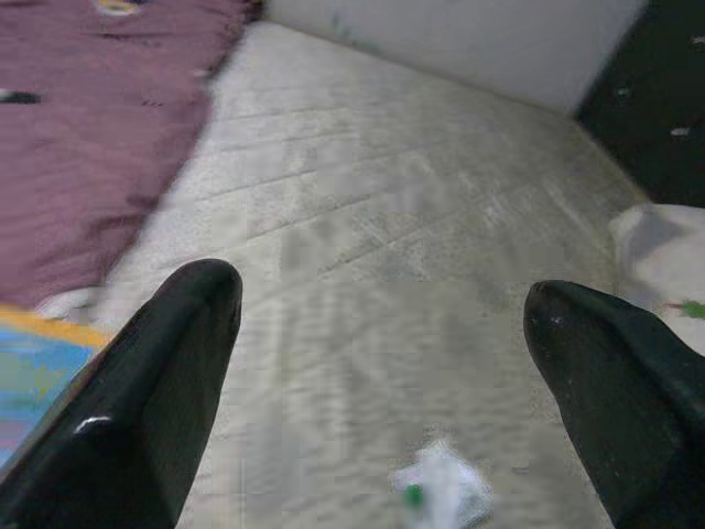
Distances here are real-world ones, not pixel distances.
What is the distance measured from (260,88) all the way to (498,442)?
0.820 m

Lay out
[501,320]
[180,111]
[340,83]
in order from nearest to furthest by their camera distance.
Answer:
[501,320] → [180,111] → [340,83]

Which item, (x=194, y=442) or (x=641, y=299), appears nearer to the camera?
(x=194, y=442)

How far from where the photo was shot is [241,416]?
0.419 meters

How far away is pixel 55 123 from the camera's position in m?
0.622

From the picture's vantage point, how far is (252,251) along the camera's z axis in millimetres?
585

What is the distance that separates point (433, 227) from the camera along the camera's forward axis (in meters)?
0.763

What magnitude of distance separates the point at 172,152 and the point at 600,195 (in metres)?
1.004

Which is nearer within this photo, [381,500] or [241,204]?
[381,500]

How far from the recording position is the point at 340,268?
612 millimetres

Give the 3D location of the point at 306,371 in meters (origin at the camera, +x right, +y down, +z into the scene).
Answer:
(-0.053, 0.113, 0.475)

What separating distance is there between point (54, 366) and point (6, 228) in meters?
0.187

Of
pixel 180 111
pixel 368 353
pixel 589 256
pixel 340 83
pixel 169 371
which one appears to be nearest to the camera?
pixel 169 371

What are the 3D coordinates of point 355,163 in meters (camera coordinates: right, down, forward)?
(-0.003, -0.190, 0.841)

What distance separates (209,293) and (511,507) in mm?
454

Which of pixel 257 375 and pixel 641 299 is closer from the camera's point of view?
pixel 257 375

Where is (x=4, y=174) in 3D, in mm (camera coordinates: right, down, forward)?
(-413, -106, 523)

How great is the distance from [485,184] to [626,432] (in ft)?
3.073

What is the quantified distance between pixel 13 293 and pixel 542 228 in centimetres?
84.3

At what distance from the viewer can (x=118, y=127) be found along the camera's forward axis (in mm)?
656

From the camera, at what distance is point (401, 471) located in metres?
0.426

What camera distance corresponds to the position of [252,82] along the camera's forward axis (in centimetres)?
96.8

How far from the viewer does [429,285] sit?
2.104 feet
